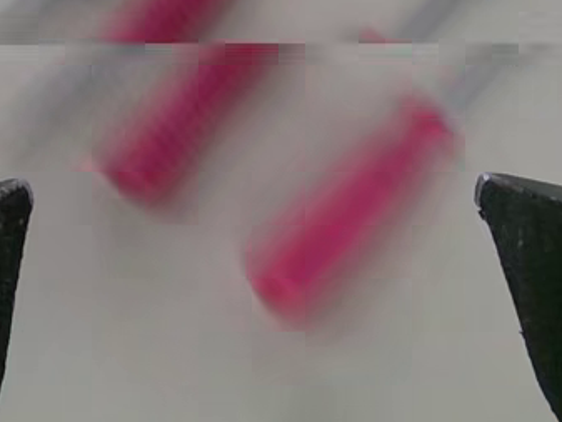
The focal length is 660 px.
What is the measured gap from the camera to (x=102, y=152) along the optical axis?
0.188 metres

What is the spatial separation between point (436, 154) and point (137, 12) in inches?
4.03

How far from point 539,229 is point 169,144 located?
0.405ft

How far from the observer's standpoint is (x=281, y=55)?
0.211m

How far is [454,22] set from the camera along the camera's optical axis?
22.9 centimetres

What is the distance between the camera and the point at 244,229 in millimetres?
188

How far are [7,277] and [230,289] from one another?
95 millimetres

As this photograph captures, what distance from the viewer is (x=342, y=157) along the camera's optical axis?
7.93 inches

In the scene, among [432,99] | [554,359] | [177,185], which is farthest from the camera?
[432,99]

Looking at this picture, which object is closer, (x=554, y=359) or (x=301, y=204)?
(x=554, y=359)

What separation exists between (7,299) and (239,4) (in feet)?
0.500

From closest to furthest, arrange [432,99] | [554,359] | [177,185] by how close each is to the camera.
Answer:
1. [554,359]
2. [177,185]
3. [432,99]

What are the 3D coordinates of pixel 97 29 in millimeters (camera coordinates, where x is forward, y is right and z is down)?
(202, -59, -59)

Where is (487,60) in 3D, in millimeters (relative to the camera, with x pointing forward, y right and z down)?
(226, 69, -51)

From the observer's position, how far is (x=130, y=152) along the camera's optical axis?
0.187 meters

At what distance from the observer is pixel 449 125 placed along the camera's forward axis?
0.212m

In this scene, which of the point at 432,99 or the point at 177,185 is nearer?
the point at 177,185

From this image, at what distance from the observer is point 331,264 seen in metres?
0.187

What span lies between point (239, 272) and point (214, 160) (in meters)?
0.035

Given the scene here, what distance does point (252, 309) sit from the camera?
0.583 feet

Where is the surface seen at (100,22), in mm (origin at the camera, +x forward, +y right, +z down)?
(203, -58, -61)

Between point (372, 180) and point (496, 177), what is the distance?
3.95 inches
